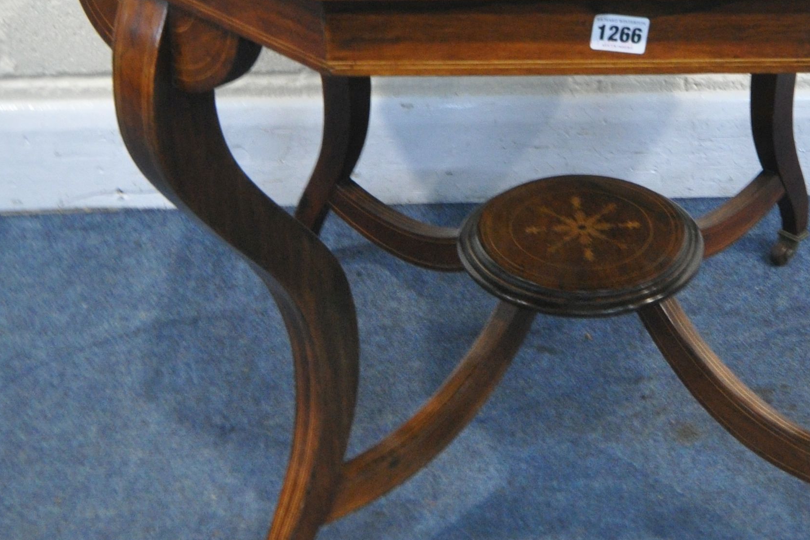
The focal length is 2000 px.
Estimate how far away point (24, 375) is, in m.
2.005
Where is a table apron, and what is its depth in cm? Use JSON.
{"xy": [568, 19], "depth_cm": 127.1}
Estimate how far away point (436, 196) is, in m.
2.323
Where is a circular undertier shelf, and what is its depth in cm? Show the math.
Location: (580, 246)
Edges: (460, 242), (701, 248)
Apparent size = √((701 - 460)² + (248 - 242)²) = 241 px
True size ≈ 21.9 cm
Distance from the camera = focal length × true size / apparent size = 2000 × 21.9 / 241 = 181.7 cm
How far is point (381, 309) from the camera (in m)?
2.126
